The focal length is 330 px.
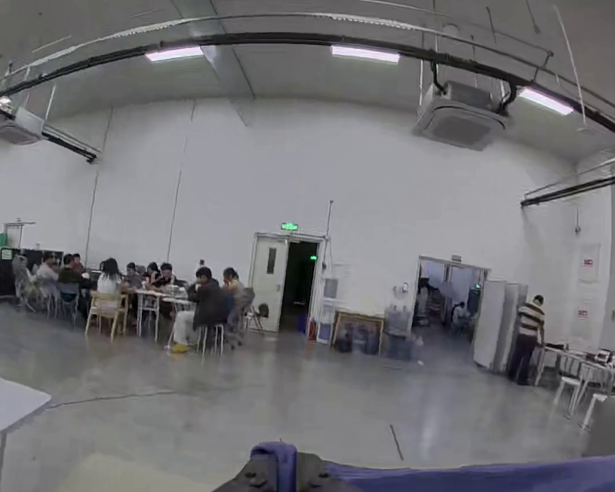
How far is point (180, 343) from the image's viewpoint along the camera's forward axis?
4.222m

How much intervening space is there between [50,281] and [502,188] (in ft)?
31.087

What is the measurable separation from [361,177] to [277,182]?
181.5 cm

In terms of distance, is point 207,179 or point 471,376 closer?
point 471,376

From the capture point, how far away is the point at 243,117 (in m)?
6.820

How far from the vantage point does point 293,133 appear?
23.865 feet

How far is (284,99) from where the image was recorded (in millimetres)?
7368

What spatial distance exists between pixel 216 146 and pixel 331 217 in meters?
3.101

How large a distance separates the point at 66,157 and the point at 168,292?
20.939 ft

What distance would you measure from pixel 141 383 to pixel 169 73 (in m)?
6.429

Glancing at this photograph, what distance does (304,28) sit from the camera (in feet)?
15.603

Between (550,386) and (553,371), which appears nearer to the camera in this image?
(550,386)

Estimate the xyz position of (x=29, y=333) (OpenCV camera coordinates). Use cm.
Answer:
(-417.1, 108.4, 362.9)

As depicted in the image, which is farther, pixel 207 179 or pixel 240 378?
pixel 207 179

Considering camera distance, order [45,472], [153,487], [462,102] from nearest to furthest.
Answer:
[153,487], [45,472], [462,102]

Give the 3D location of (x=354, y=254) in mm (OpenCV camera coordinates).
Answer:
(998, 157, 6954)

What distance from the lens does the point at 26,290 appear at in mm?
4734

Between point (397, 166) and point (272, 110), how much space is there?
3.079 metres

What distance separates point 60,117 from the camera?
25.093 ft

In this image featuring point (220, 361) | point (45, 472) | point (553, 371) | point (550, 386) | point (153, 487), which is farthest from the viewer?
point (553, 371)

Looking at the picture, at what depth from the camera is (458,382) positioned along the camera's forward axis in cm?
471.4

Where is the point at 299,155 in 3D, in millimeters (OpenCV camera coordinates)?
(-155, -2020, 7223)

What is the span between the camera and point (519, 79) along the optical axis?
2837mm
